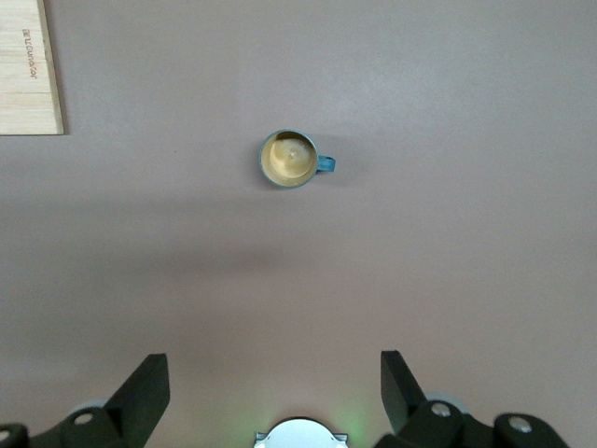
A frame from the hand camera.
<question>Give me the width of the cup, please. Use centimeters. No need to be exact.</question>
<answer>Around 9 centimeters, I'd say.</answer>
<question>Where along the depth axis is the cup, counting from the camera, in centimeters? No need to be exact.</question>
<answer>It's 59 centimeters away.</answer>
